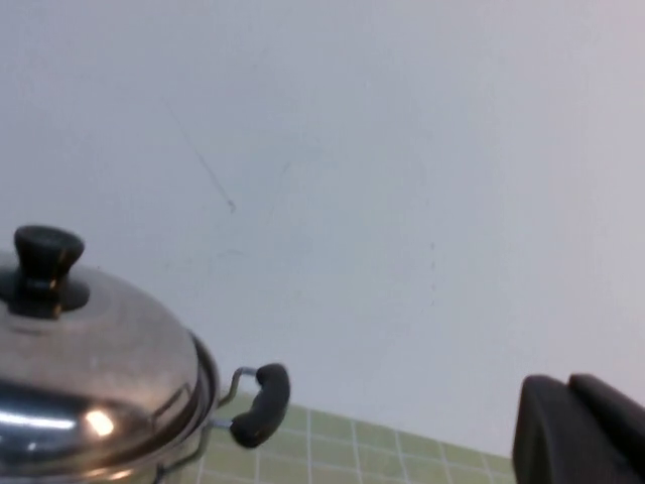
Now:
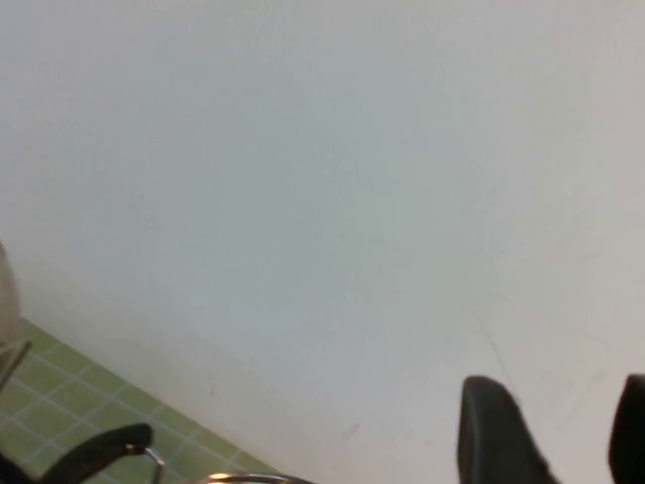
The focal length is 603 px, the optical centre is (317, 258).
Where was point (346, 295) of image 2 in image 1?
[60, 129]
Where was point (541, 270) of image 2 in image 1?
[223, 74]
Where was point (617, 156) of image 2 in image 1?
out of view
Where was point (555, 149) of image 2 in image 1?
out of view
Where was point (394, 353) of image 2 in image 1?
[116, 177]
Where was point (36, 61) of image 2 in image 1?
out of view
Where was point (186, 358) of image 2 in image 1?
out of view
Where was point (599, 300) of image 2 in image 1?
[269, 93]
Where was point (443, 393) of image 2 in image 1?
[166, 206]
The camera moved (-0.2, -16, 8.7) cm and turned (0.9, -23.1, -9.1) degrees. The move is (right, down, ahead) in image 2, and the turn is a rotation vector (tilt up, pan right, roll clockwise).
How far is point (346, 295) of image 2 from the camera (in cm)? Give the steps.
Match in image 1: (60, 129)
Lens distortion: small
With the camera's turn undone = (60, 129) rotated by (-0.9, 23.1, 9.1) degrees = (337, 131)
Parallax in y = 131 - 295 = -164 px
Pixels from centre = 131 - 258 = -127 px
Depth = (focal length × move down - pixels from centre × move ahead) / parallax = (603 × (-16) - (-127) × 8.7) / (-164) = (-9648 - (-1104.9)) / (-164) = -8543.1 / (-164) = 52.1 cm
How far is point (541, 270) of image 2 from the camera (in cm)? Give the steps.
Match in image 1: (223, 74)
Lens distortion: small
With the camera's turn undone = (223, 74) rotated by (-0.9, 23.1, 9.1) degrees = (500, 86)
Parallax in y = 86 - 270 = -184 px
Pixels from centre = 86 - 258 = -172 px
Depth = (focal length × move down - pixels from centre × move ahead) / parallax = (603 × (-16) - (-172) × 8.7) / (-184) = (-9648 - (-1496.4)) / (-184) = -8151.6 / (-184) = 44.3 cm
